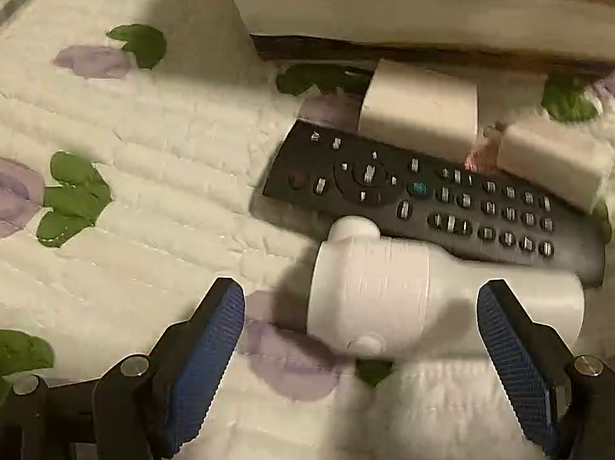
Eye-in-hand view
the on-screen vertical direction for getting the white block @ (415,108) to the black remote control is down
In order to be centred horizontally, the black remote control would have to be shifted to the left.
